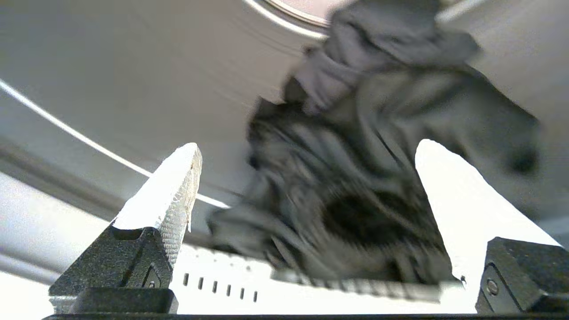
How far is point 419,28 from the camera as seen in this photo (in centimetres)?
23.5

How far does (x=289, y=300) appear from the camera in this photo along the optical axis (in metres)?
0.206

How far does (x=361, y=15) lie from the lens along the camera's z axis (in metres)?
0.245

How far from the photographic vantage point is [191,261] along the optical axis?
0.678 feet

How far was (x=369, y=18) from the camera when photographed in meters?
0.243

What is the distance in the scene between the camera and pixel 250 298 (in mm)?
203

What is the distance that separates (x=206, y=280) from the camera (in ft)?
0.667

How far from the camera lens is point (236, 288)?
0.205 metres

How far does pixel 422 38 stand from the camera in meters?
0.237
